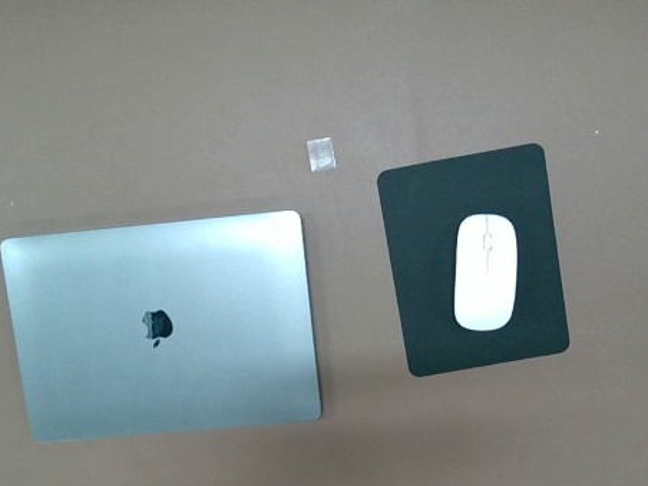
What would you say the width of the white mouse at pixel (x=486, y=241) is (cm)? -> Best guess: 5.9 centimeters.
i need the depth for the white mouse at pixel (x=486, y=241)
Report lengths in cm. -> It's 54.2 centimeters away.
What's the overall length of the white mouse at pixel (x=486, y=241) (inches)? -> Roughly 4.5 inches at its longest.
